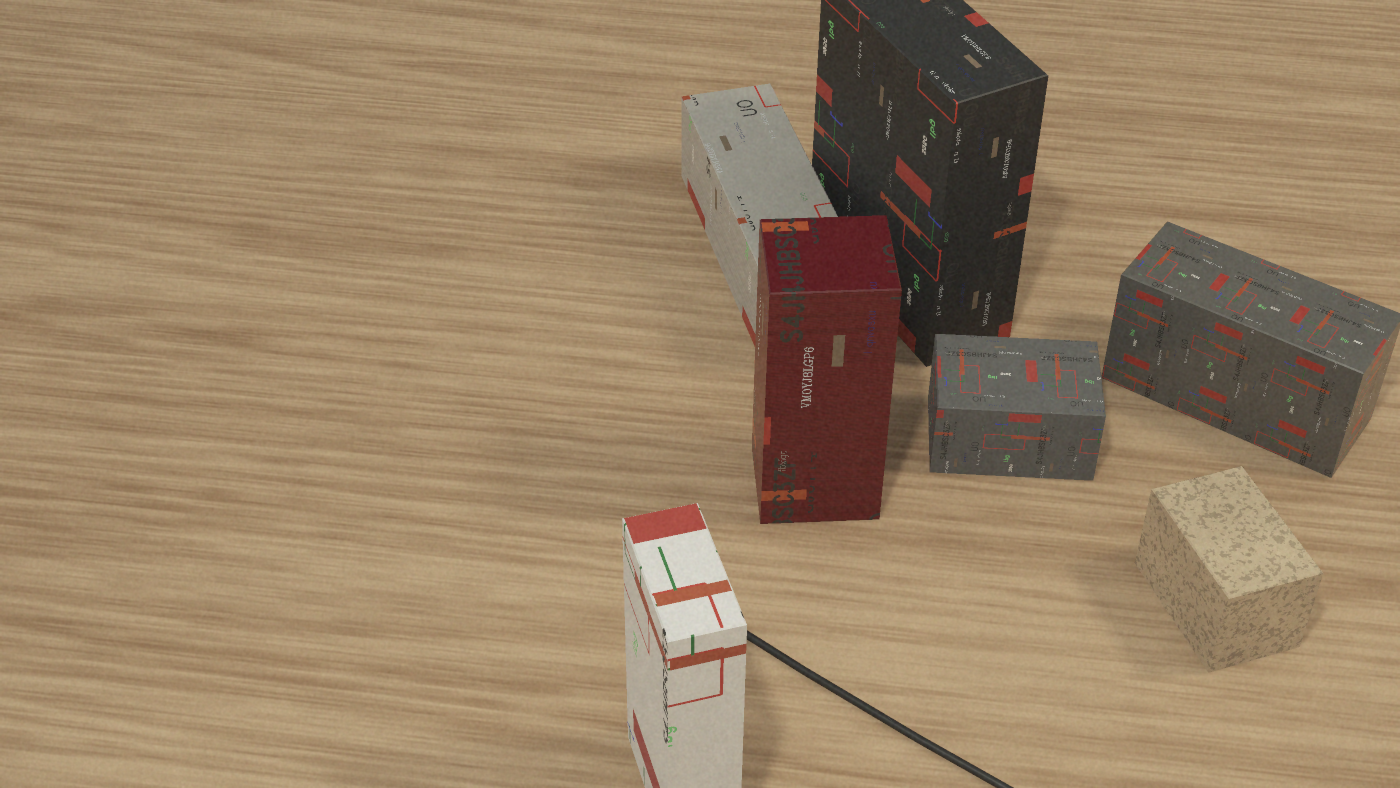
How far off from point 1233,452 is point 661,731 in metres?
0.47

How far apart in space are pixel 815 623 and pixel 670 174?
436 millimetres

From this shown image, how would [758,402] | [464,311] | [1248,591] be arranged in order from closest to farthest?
[1248,591] → [758,402] → [464,311]

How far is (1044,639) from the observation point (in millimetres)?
1163

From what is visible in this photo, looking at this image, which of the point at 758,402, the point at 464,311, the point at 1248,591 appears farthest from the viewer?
the point at 464,311

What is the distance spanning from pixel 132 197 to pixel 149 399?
0.714ft

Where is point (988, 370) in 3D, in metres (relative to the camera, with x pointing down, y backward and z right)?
(-0.014, -1.246, 0.176)

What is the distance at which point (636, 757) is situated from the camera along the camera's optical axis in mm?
1094

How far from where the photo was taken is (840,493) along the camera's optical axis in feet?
3.98

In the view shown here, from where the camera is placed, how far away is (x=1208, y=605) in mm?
1127

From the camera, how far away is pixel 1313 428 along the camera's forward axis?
124.4 centimetres

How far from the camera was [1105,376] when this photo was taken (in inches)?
52.01

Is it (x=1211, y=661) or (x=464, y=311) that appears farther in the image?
(x=464, y=311)

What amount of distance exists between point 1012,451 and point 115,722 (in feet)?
1.79

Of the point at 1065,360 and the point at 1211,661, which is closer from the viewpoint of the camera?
the point at 1211,661

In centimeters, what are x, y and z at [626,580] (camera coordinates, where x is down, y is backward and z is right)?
(9.3, -101.5, -3.7)

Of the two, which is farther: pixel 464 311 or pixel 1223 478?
pixel 464 311

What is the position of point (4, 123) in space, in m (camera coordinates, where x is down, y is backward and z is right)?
(-0.202, -1.523, -0.519)

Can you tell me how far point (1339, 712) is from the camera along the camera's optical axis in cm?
112.6

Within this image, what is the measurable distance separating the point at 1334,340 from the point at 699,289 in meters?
0.42

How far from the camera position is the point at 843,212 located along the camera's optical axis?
1.37 meters

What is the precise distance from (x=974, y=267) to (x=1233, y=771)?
36.1cm

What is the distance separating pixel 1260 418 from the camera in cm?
126.5
